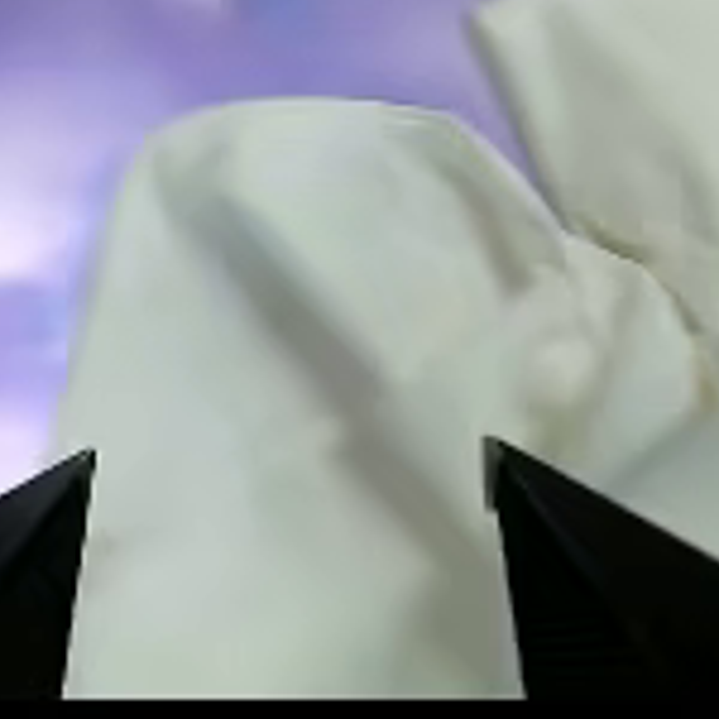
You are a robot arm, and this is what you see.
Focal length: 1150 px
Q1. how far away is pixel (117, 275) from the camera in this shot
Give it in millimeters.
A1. 403

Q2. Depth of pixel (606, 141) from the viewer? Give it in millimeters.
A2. 453

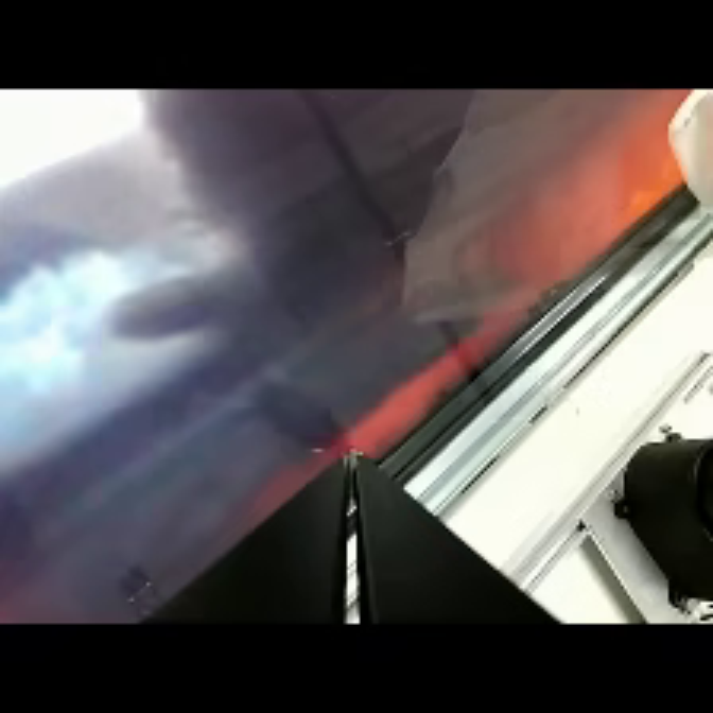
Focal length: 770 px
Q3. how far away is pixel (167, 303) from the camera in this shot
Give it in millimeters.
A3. 480

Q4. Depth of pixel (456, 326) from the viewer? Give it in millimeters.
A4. 630

